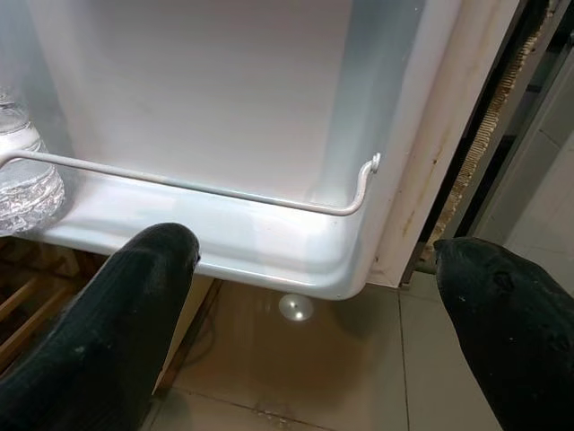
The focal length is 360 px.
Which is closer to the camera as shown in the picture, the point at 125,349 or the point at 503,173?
the point at 125,349

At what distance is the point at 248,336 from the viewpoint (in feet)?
2.989

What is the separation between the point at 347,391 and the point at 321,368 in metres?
0.077

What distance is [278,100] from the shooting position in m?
0.223

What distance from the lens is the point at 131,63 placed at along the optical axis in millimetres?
227

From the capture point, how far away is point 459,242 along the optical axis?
9.1 cm

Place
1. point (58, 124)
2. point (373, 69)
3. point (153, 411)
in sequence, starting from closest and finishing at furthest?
point (373, 69) < point (58, 124) < point (153, 411)

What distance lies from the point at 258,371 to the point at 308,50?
80.2 cm

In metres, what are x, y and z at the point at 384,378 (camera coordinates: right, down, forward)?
(0.233, 0.396, 0.865)

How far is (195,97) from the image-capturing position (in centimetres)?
23.0

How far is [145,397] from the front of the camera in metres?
0.071

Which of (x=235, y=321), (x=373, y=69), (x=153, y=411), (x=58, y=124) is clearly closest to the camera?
(x=373, y=69)

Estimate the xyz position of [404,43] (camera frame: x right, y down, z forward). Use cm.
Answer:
(5.1, -7.3, 15.7)

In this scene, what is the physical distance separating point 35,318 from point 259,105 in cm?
42.8

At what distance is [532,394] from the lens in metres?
0.065

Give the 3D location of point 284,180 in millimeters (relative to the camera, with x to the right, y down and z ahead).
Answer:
(-1, -22, 252)

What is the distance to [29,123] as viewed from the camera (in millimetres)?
226

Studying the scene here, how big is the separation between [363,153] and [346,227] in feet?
0.147

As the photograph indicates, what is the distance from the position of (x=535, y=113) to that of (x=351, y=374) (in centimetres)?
77.0

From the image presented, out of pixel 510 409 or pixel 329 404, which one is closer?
pixel 510 409

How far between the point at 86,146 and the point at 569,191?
0.974 metres

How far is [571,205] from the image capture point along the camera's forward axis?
0.842 meters

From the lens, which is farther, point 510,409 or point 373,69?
point 373,69
